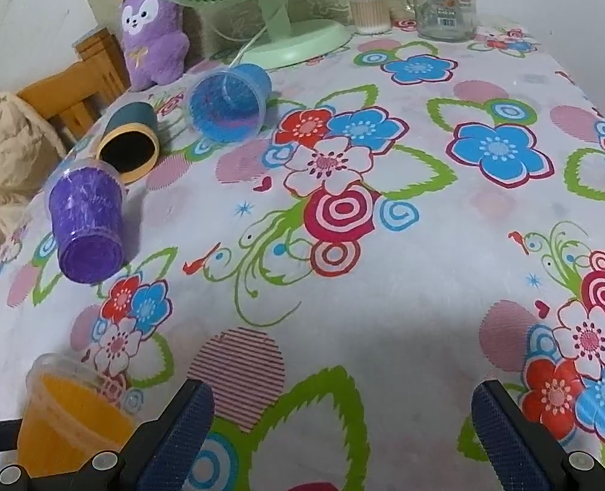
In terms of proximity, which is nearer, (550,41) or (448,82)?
(448,82)

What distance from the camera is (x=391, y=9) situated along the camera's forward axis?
0.472m

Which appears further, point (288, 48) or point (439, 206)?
point (288, 48)

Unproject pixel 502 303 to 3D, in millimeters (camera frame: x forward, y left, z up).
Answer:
(163, -99, -28)

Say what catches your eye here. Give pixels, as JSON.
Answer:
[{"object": "dark green cup", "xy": [130, 138]}]

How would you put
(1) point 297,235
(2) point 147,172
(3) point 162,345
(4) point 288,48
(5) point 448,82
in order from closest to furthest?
1. (3) point 162,345
2. (1) point 297,235
3. (5) point 448,82
4. (2) point 147,172
5. (4) point 288,48

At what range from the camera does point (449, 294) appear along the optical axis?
0.576 ft

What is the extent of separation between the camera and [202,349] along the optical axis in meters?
0.195

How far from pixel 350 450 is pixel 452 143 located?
0.734ft

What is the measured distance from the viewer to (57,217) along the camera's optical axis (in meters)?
0.238

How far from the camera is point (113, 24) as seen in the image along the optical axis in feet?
1.879

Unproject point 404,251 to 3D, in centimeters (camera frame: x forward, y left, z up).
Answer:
(20.1, -5.7, -0.3)

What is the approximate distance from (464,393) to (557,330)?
59mm

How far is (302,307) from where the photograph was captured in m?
0.195

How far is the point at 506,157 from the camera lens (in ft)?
0.764

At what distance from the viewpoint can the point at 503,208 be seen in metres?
0.202

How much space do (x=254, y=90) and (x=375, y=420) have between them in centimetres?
26.6

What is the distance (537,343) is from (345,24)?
57.4cm
